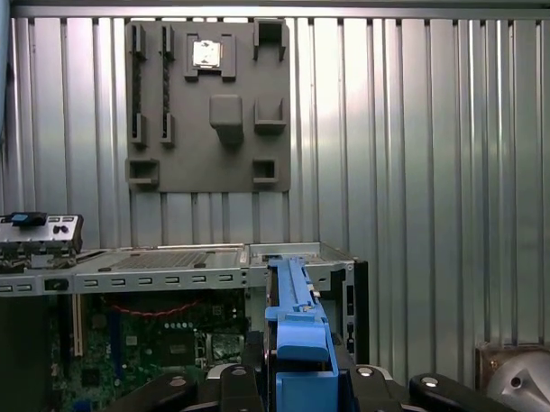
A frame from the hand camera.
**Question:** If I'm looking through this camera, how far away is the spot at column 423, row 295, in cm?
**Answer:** 48.8

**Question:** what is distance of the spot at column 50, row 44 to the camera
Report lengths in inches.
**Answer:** 17.8

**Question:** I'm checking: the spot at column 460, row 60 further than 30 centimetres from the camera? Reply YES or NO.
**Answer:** YES

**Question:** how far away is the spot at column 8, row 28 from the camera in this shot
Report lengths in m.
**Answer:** 0.425

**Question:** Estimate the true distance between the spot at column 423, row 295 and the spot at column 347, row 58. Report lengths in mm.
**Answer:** 339

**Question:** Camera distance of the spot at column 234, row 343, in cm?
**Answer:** 44.7

